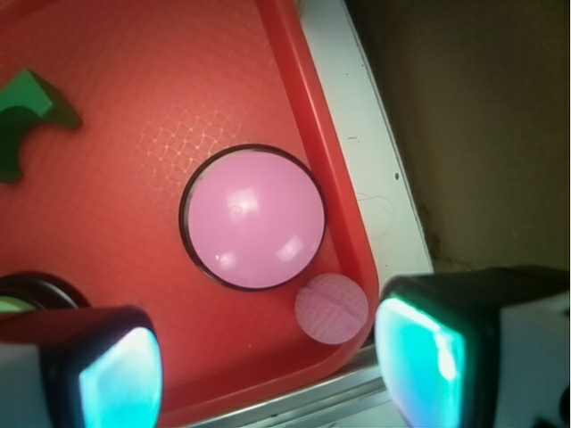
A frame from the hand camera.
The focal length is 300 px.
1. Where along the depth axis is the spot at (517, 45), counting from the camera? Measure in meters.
~0.113 m.
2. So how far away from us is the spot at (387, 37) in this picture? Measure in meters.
~0.178 m.
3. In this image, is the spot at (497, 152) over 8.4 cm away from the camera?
Yes.
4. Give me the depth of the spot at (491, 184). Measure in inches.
~5.9 in.
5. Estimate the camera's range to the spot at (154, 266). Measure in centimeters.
~18.1 cm.
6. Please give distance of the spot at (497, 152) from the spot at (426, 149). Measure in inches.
~1.8 in.
